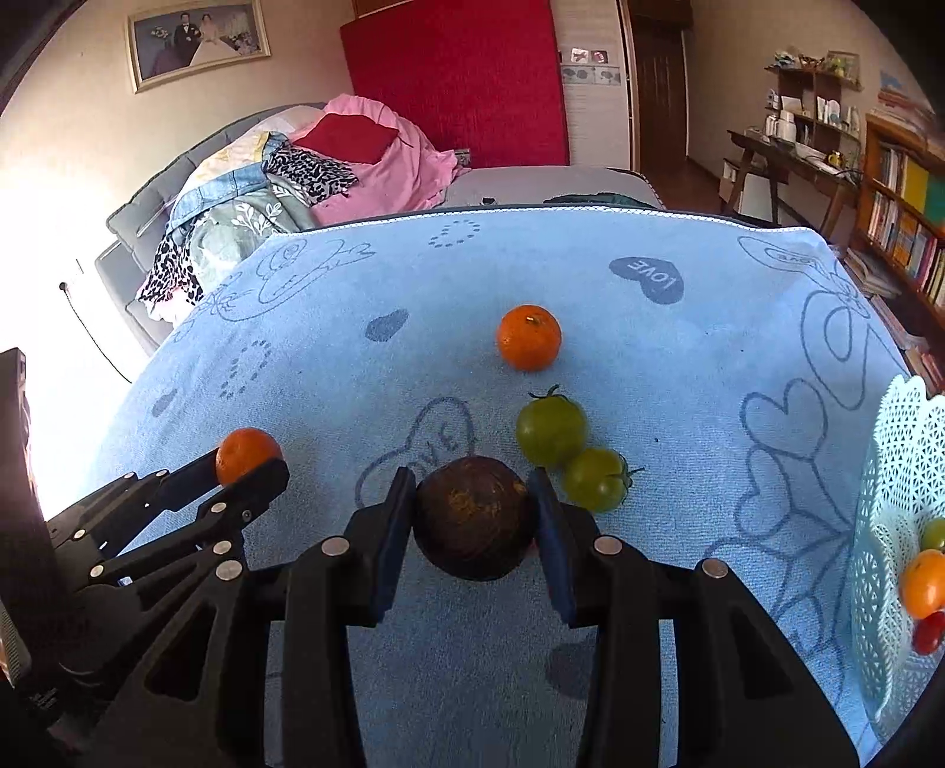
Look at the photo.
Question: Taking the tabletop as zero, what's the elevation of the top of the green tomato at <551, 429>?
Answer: ~2.8cm.

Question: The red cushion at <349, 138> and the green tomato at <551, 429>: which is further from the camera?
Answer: The red cushion.

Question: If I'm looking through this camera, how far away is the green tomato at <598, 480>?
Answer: ~14.5cm.

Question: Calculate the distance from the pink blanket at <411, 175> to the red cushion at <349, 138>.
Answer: ~37.3cm.

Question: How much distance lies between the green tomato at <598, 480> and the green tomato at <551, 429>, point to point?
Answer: ~3.2cm.

